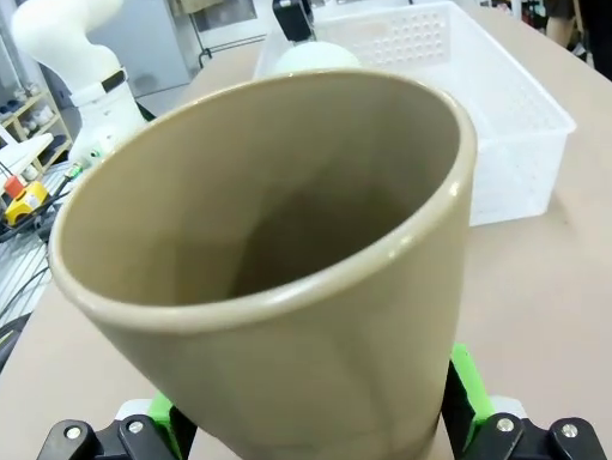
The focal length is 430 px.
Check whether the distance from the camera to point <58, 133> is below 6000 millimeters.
Yes.
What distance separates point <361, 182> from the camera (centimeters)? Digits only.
11.9
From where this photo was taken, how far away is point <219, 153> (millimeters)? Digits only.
114
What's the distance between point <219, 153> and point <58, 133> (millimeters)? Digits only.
3669
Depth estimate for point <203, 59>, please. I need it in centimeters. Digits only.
379.0
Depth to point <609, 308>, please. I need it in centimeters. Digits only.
20.0
